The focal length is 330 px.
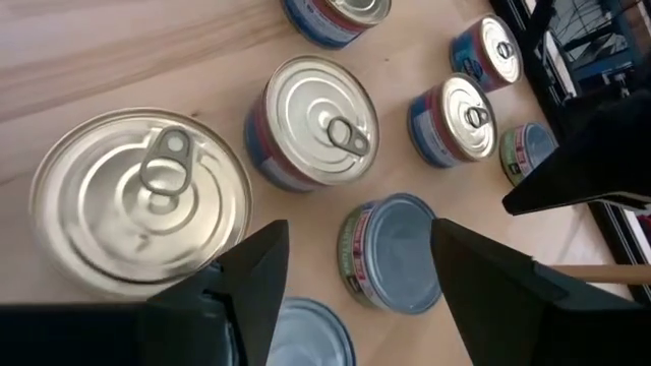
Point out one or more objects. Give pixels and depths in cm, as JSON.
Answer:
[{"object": "gold pull-tab can", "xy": [141, 201], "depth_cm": 14.5}, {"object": "silver-lidded can", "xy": [305, 112], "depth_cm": 20.6}]

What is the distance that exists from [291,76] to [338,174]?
6.7 centimetres

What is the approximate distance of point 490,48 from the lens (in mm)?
367

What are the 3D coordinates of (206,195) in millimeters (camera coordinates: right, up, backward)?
(-57, -7, -163)

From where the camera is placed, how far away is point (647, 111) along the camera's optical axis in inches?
6.41

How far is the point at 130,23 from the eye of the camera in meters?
0.196

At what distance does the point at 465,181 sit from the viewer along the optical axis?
0.358 m

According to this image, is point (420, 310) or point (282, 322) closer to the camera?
point (282, 322)

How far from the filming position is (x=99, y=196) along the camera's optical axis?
0.135 metres

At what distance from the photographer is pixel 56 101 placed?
167 millimetres

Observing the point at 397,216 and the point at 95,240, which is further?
the point at 397,216

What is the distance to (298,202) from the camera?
23.5 cm

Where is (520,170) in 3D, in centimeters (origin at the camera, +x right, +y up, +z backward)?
(23.6, 1.5, -39.2)

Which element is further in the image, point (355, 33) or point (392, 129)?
point (392, 129)

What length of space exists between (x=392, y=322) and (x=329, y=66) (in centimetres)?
19.9

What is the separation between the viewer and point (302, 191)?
0.233 metres

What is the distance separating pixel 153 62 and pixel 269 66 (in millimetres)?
80

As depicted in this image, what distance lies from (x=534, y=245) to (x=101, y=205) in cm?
45.6
